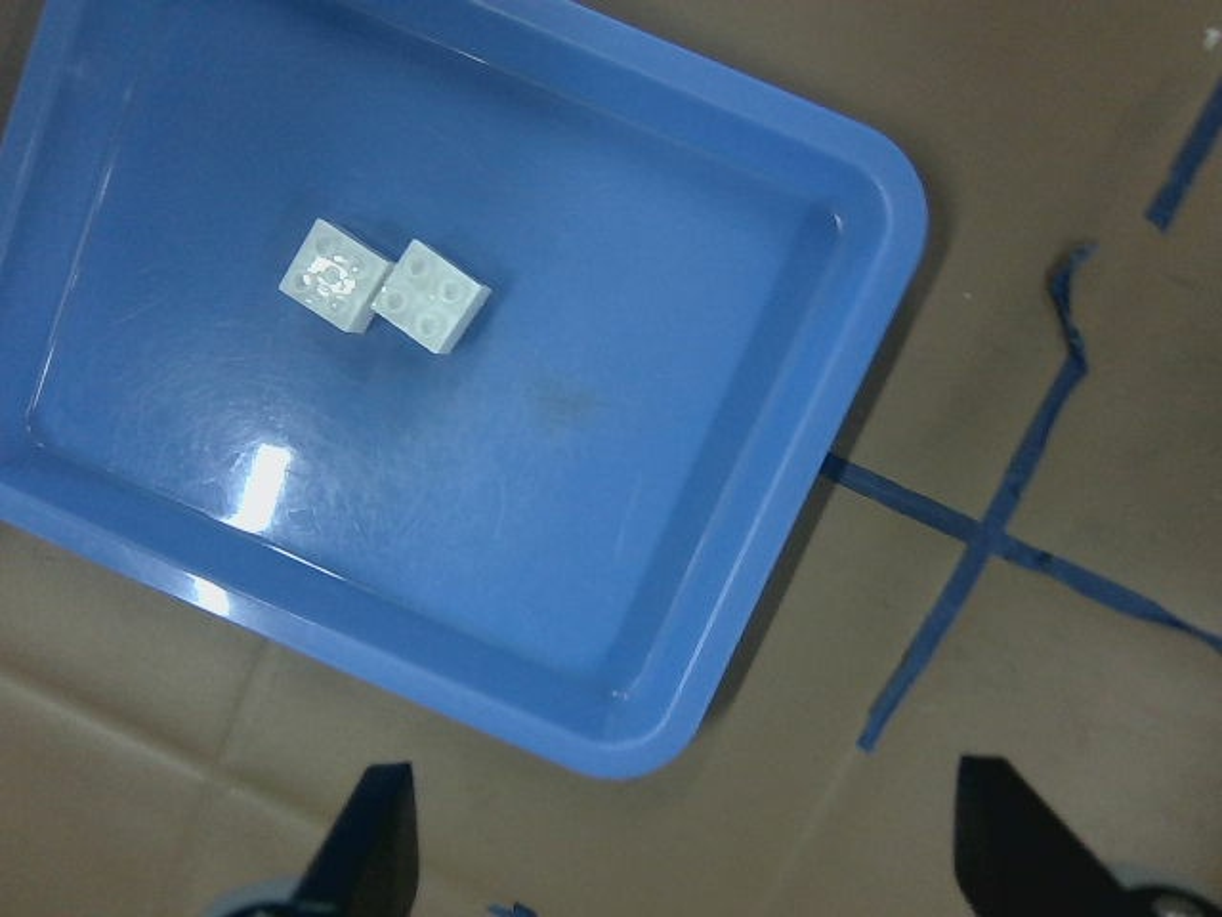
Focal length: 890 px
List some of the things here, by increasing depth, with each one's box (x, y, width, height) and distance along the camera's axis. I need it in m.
- blue tape strip: [1146, 80, 76, 151], 0.334 m
- white toy block: [372, 241, 119, 112], 0.343 m
- white toy block: [279, 220, 112, 112], 0.344 m
- blue tape strip: [1002, 539, 220, 114], 0.356 m
- blue tape strip: [821, 455, 159, 86], 0.357 m
- blue plastic tray: [0, 0, 926, 778], 0.370 m

